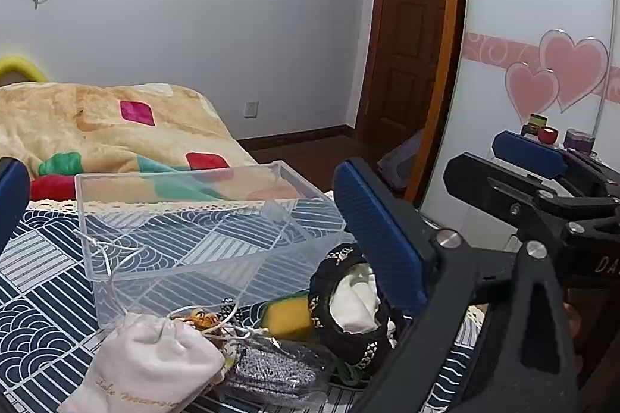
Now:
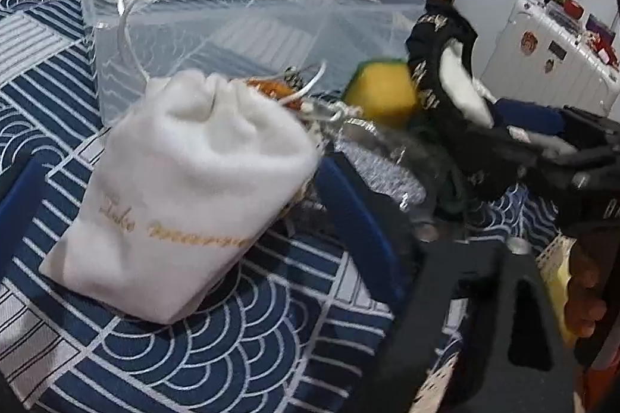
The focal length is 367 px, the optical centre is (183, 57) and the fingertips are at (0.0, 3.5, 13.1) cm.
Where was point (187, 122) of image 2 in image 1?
[144, 344]
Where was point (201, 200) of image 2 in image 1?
[150, 383]
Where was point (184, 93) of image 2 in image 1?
[143, 329]
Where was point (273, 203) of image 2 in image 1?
[192, 388]
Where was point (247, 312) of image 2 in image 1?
out of view
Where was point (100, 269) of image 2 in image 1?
out of view
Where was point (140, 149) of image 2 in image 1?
[117, 356]
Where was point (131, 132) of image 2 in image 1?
[112, 346]
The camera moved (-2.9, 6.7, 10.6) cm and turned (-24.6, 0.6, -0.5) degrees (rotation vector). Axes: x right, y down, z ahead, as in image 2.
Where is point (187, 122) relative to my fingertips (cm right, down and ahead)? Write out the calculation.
In image 1: (144, 344)
Lens distortion: too large to triangulate
Depth: about 12.9 cm
Right of the camera = (x - centre x) * depth / focal length = (187 - 183) * 12.9 / 367 = 0.1 cm
Down from the camera = (y - centre y) * depth / focal length = (122 - 57) * 12.9 / 367 = 2.3 cm
Offset = (right, down, depth) - fingertips = (0.1, 2.3, 12.9) - (0.0, 3.5, 13.1) = (0.1, -1.2, -0.2) cm
Would closing now pinch that exact spot? maybe
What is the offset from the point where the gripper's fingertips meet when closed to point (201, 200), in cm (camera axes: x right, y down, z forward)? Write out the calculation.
In image 1: (150, 383)
Lens distortion: too large to triangulate
Depth: about 11.3 cm
Right of the camera: about 0.6 cm
Down from the camera: about 4.7 cm
Offset = (right, down, depth) - fingertips = (0.6, 4.7, 11.3) - (0.0, 3.5, 13.1) = (0.6, 1.2, -1.8) cm
Would closing now pinch that exact spot? yes
